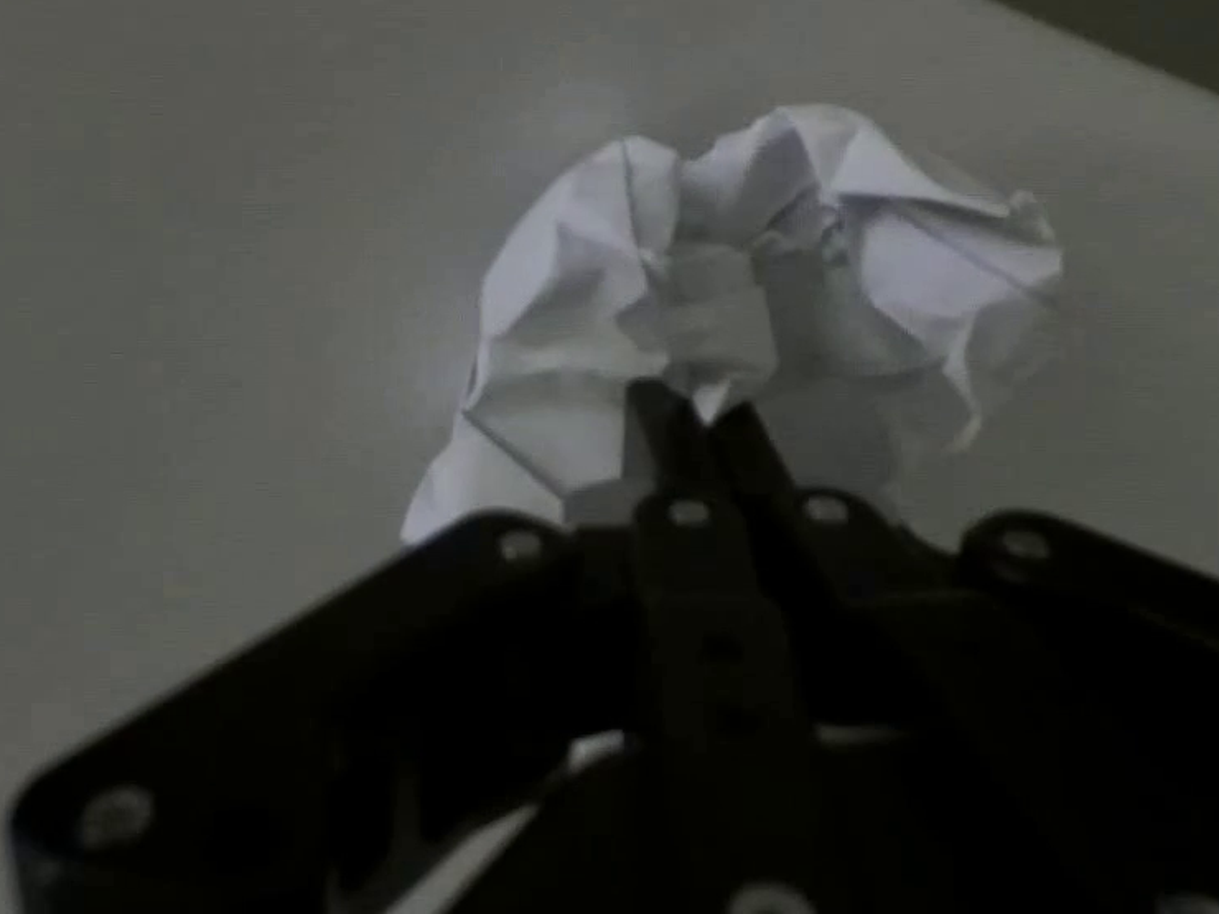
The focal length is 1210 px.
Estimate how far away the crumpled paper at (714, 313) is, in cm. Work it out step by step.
Physical size ≈ 8.0 cm
Opposite edges: (476, 336), (1060, 282)
Size in the image = sqrt((1060 - 476)^2 + (336 - 282)^2) = 586 px
Depth = focal length * physical size / size in the image = 1210 * 8.0 / 586 = 16.5 cm
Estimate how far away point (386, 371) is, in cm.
20.5
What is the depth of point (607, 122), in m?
0.18
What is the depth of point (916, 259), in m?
0.16
